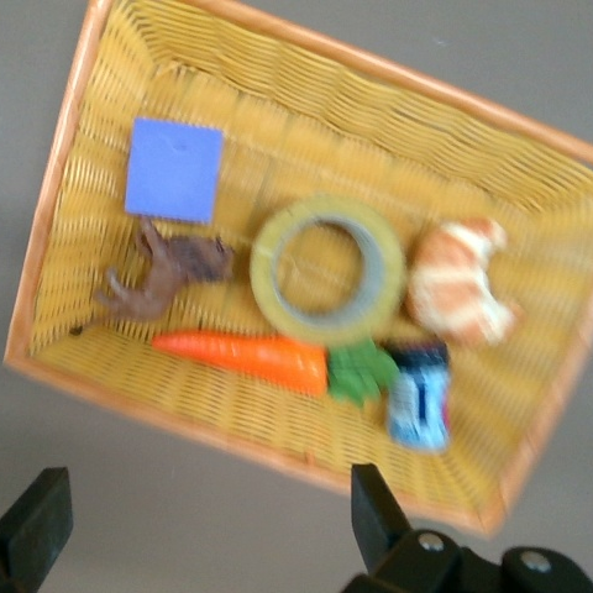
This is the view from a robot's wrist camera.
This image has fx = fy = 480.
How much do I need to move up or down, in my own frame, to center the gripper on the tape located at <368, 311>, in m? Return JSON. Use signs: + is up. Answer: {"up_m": 0.027}
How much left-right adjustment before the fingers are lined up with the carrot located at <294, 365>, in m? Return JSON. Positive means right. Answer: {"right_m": 0.052}
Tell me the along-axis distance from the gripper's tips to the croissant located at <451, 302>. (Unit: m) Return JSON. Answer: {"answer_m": 0.190}
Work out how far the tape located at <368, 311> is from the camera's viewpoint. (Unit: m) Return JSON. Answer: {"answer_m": 0.357}
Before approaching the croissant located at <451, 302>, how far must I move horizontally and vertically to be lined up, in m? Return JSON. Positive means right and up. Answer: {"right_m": 0.165, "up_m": 0.035}
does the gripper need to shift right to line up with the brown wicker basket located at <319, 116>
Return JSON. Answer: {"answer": true}
